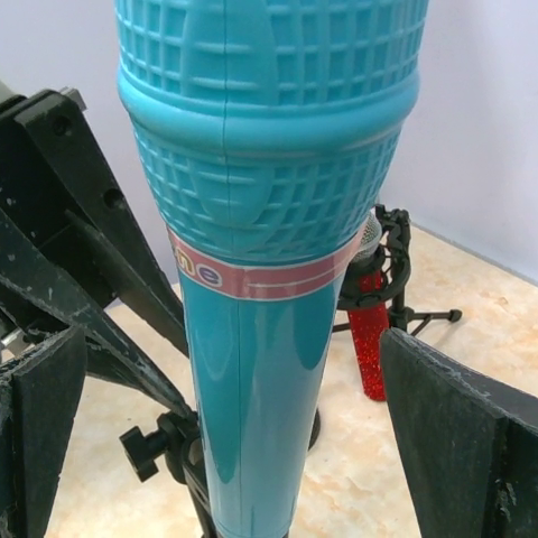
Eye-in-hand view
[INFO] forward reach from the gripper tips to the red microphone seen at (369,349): 0.185 m.
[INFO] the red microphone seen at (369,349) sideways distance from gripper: 0.133 m right.
